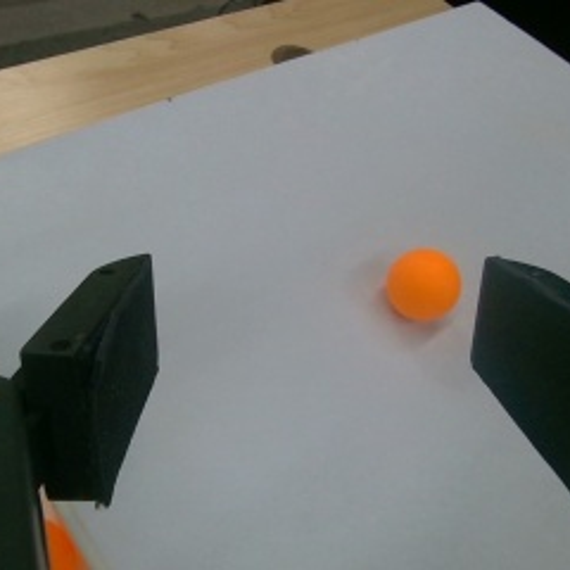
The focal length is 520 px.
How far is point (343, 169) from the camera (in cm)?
35.7
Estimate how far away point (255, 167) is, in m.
0.34
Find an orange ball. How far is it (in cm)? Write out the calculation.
Pixel: (421, 279)
Edges: (385, 285), (459, 285)
Span in pixels = 459 - 385 = 74 px
Physical span ≈ 3.8 cm
Distance = focal length · physical span / span in pixels = 520 · 3.8 / 74 = 26.7 cm
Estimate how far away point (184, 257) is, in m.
0.29
